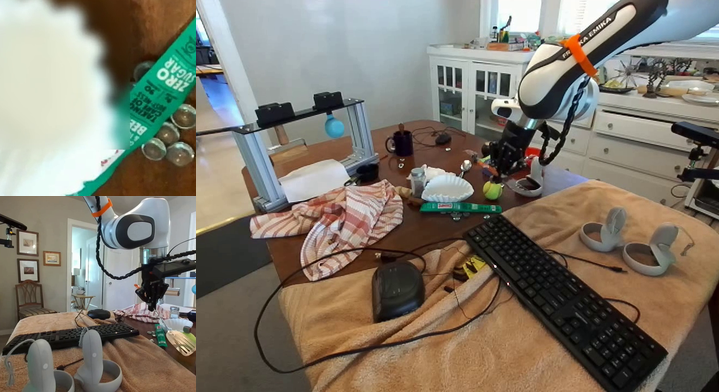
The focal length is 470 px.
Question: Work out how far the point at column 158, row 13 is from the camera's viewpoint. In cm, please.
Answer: In this image, the depth of the point at column 158, row 13 is roughly 28.8 cm.

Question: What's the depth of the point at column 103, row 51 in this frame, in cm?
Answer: Measured from the camera, the point at column 103, row 51 is 31.7 cm away.

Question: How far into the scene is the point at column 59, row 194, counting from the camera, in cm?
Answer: From the lens, the point at column 59, row 194 is about 31.5 cm away.

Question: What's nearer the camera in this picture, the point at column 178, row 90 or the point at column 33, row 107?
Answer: Between the point at column 178, row 90 and the point at column 33, row 107, the one closer to the camera is the point at column 178, row 90.

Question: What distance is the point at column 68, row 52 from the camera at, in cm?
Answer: The distance between the lens and the point at column 68, row 52 is 28.6 cm.

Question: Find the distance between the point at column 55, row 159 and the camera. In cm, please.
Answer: The camera depth at the point at column 55, row 159 is 33.9 cm.

